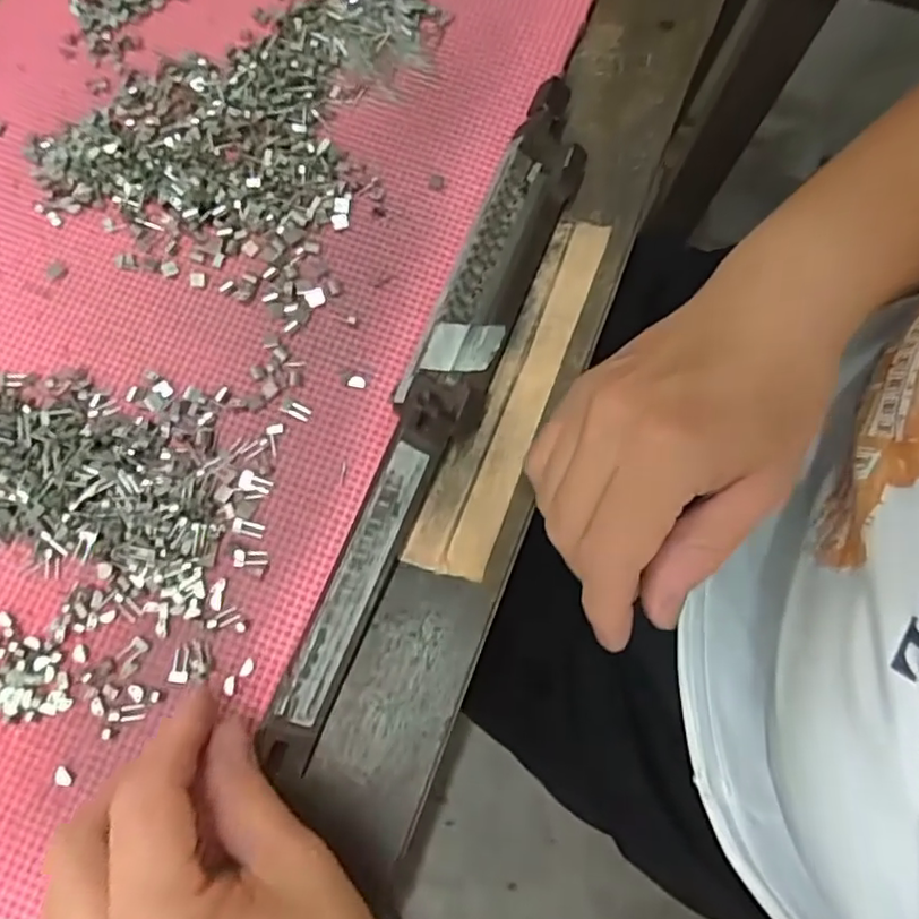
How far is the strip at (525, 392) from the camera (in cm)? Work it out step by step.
Endpoints: (574, 222), (442, 574)
True size ≈ 16.6 cm
Size in the image = sqrt((574 - 442)^2 + (574 - 222)^2) = 376 px
Focal length ≈ 680 px
Distance = focal length * true size / size in the image = 680 * 16.6 / 376 = 30.0 cm
